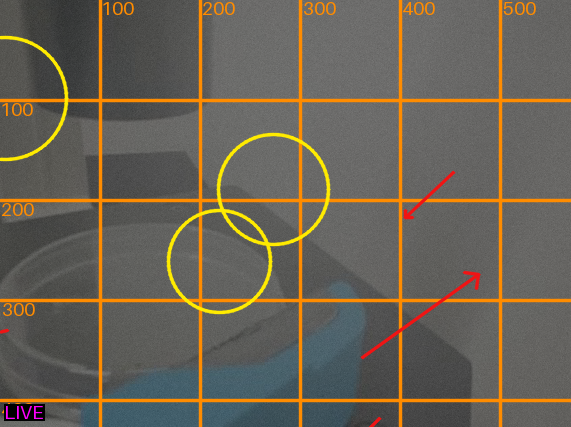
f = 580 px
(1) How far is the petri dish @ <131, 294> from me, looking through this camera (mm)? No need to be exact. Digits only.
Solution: 191
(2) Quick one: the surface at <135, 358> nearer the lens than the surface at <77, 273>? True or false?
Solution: true
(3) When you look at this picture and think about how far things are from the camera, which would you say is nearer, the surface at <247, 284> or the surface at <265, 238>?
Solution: surface at <247, 284>
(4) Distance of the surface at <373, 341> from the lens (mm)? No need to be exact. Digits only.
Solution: 184
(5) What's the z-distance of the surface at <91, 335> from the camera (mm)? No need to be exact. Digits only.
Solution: 172
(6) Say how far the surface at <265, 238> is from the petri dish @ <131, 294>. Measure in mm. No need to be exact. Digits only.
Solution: 67
